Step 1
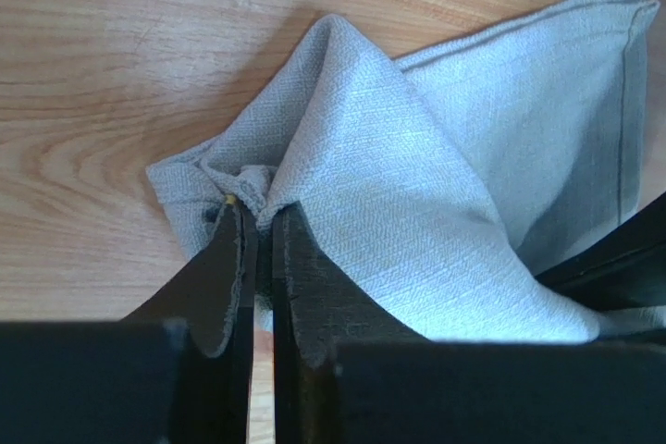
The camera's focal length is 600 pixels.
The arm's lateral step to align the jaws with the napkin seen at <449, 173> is 0.056 metres to the right.
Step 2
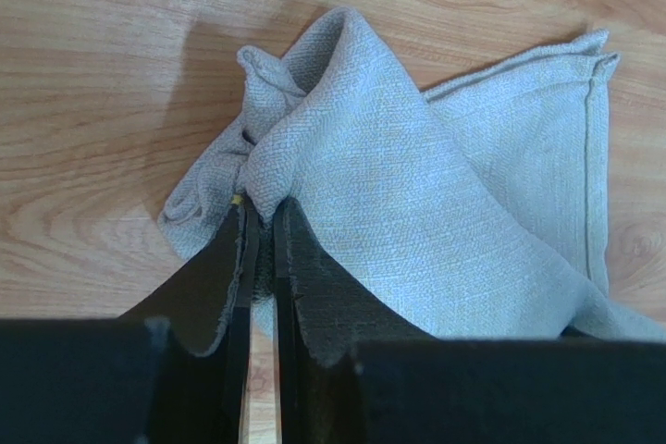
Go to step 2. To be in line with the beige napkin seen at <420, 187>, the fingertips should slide 0.044 metres to the right.
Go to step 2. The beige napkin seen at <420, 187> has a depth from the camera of 0.171 metres.
